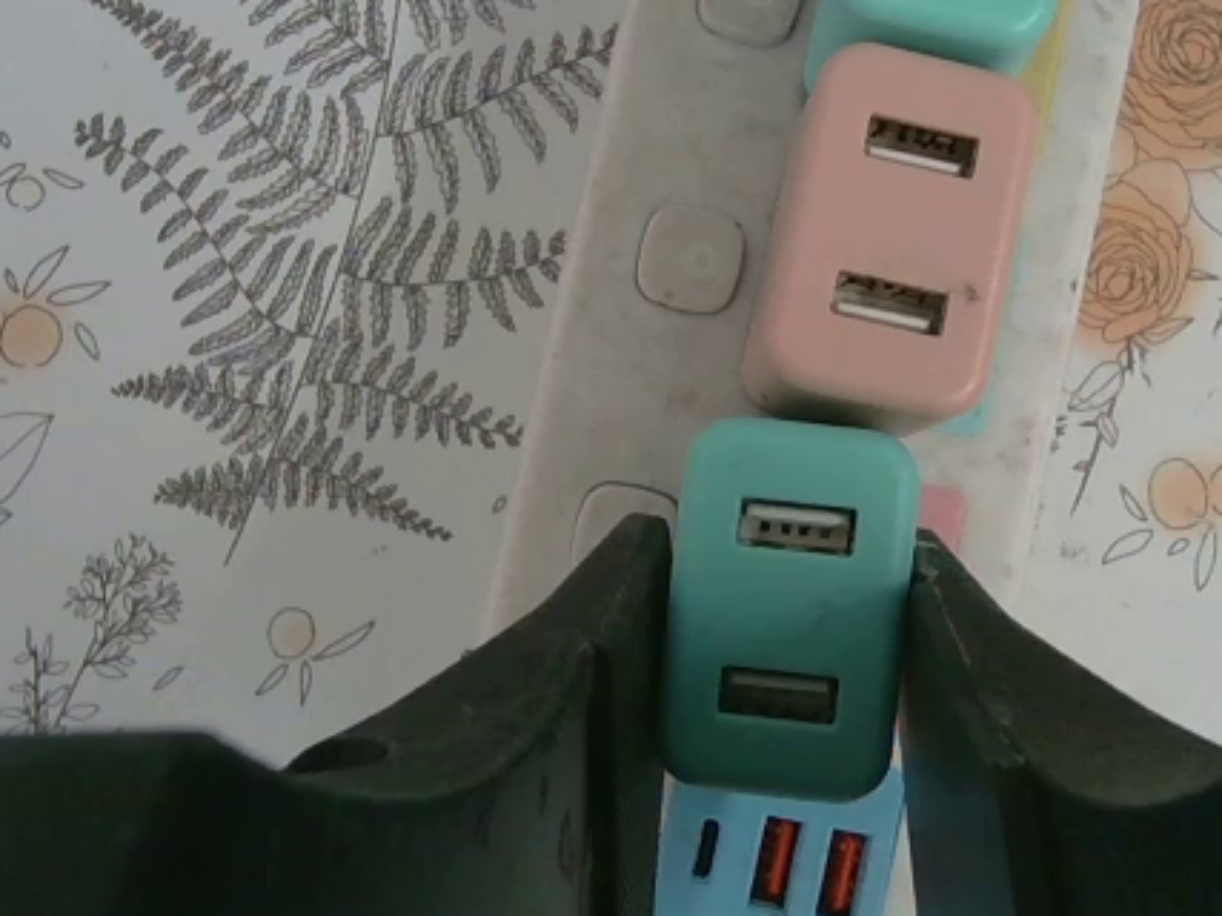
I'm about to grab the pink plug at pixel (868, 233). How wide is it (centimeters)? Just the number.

2.6

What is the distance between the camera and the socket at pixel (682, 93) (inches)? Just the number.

6.6

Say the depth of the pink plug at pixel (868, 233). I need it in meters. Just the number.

0.123

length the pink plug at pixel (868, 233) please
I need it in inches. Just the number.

1.6

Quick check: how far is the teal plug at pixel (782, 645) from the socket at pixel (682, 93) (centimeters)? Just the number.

8.8

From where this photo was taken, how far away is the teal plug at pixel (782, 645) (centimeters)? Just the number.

12.0

